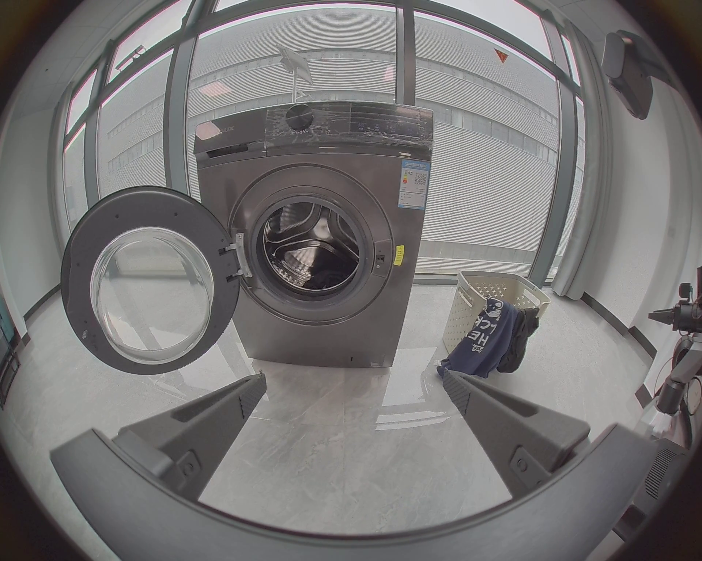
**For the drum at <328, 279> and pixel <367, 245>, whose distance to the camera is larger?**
The drum at <328, 279>.

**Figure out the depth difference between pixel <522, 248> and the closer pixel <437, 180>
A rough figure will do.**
~23cm.

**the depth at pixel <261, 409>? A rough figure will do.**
~53cm.

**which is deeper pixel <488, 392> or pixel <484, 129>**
Pixel <484, 129>.

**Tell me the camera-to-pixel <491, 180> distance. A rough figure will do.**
~106cm.

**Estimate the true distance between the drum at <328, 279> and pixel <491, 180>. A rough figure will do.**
~133cm.

